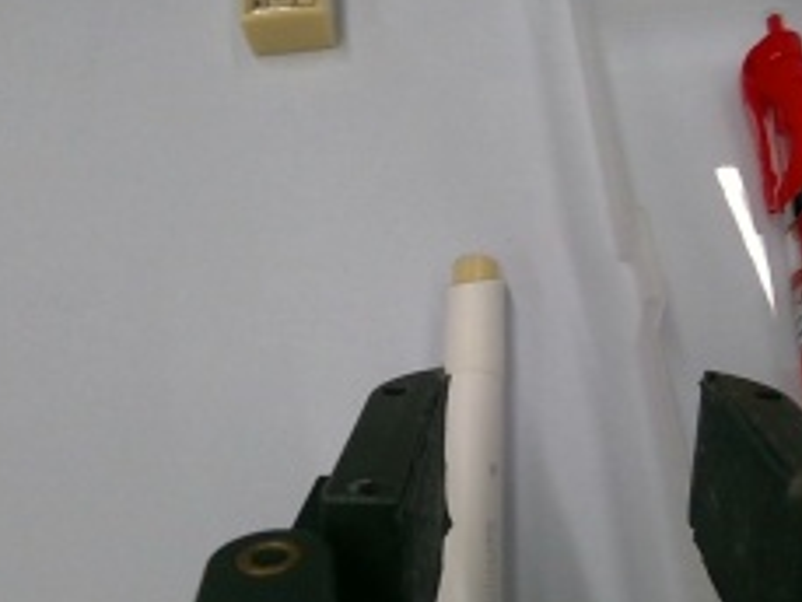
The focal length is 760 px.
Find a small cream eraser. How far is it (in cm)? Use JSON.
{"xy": [288, 19], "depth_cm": 19.6}
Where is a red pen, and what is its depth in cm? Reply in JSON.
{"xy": [772, 75], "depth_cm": 18.3}
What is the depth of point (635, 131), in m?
0.191
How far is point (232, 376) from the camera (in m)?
0.169
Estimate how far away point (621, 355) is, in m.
0.167
